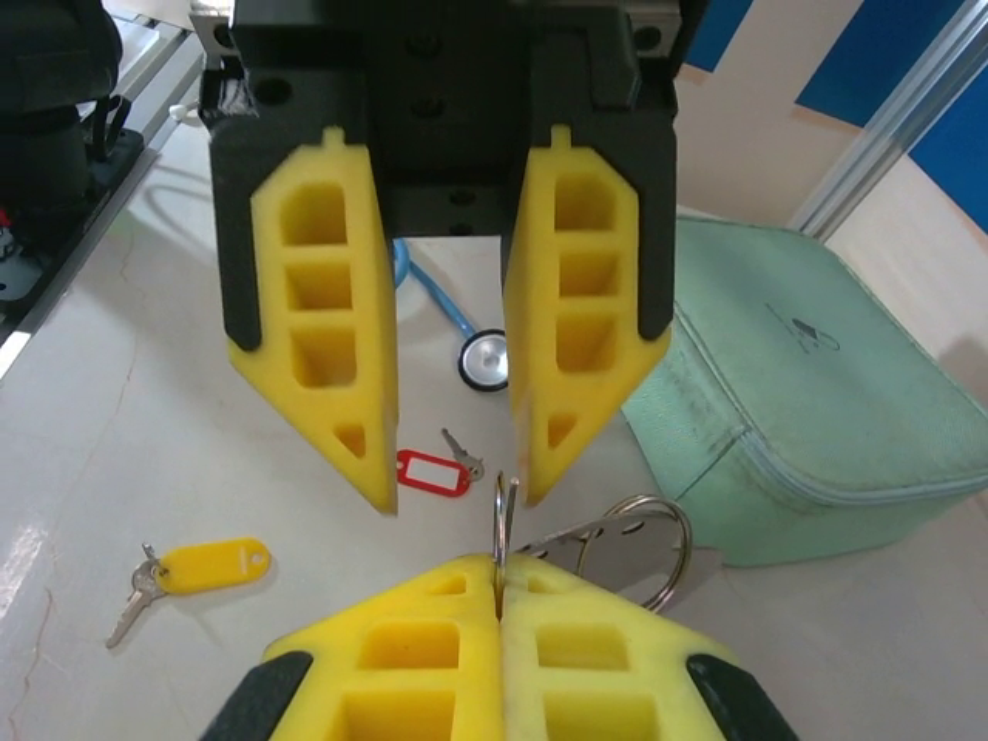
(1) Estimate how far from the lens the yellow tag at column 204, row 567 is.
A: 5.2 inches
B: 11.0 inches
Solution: B
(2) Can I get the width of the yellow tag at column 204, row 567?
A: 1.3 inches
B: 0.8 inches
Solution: B
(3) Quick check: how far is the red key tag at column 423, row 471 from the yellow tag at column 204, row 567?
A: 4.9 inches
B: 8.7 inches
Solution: A
